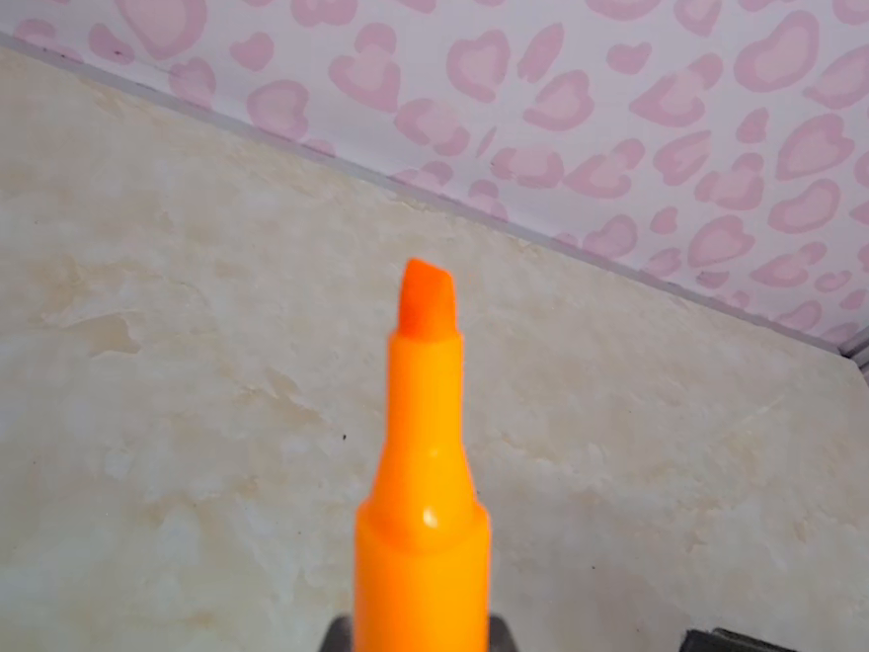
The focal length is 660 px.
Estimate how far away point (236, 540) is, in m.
0.377
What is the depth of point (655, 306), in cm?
70.9
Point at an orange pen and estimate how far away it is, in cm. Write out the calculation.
Location: (428, 636)
Endpoints: (356, 563), (489, 566)
Span in the image = √((489 − 356)² + (566 − 563)²) = 133 px
Physical span ≈ 1.6 cm
Distance = focal length × physical span / span in the image = 660 × 1.6 / 133 = 7.9 cm
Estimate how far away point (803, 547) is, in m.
0.587
